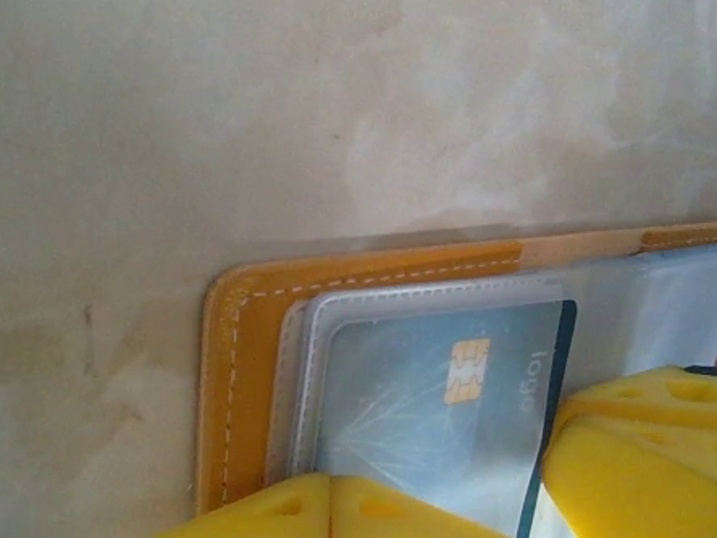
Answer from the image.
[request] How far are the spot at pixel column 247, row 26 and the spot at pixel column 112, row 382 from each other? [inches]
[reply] 1.7 inches.
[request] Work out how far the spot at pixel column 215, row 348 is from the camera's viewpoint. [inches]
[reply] 3.0 inches.
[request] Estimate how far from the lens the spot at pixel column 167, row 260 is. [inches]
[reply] 2.8 inches.
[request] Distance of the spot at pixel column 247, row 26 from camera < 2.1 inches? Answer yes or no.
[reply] No.
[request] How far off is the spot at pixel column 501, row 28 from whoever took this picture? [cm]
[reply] 9.5 centimetres.
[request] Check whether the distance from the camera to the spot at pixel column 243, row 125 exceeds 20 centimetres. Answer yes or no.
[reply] No.
